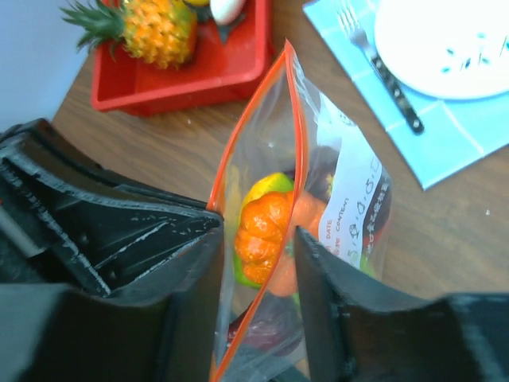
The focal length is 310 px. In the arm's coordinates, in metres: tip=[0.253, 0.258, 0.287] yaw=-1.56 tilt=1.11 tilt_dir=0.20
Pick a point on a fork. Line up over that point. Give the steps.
Fork: pixel (351, 25)
Spot straight below the gripper: (338, 249)
Gap right in the picture ≈ 0.035 m
Gap up in the picture ≈ 0.299 m
Picture right, in the arm's axes = (cos(yaw), sin(yaw)) = (cos(-1.56), sin(-1.56)) = (0.011, -1.000)
Picture up, in the arm's axes = (-sin(yaw), cos(yaw)) = (1.000, 0.011)
Move = gap right × picture right + gap up × picture up = 0.035 × (0.011, -1.000) + 0.299 × (1.000, 0.011) = (0.299, -0.032) m
New position = tip + move = (0.253, 0.258) + (0.299, -0.032) = (0.552, 0.226) m
Length of the move = √(0.299² + (-0.032)²) = 0.301 m
Lined up to begin with (within 0.02 m)? 0.301 ≥ 0.02, so no
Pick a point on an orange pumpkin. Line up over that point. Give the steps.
Orange pumpkin: pixel (266, 215)
Spot straight below the gripper: (338, 249)
Gap right in the picture ≈ -0.019 m
Gap up in the picture ≈ 0.017 m
Picture right, in the arm's axes = (cos(yaw), sin(yaw)) = (cos(-1.56), sin(-1.56)) = (0.011, -1.000)
Picture up, in the arm's axes = (-sin(yaw), cos(yaw)) = (1.000, 0.011)
Move = gap right × picture right + gap up × picture up = -0.019 × (0.011, -1.000) + 0.017 × (1.000, 0.011) = (0.017, 0.019) m
New position = tip + move = (0.253, 0.258) + (0.017, 0.019) = (0.270, 0.277) m
Length of the move = √(0.017² + 0.019²) = 0.025 m
Lined up to begin with (within 0.02 m)? 0.025 ≥ 0.02, so no
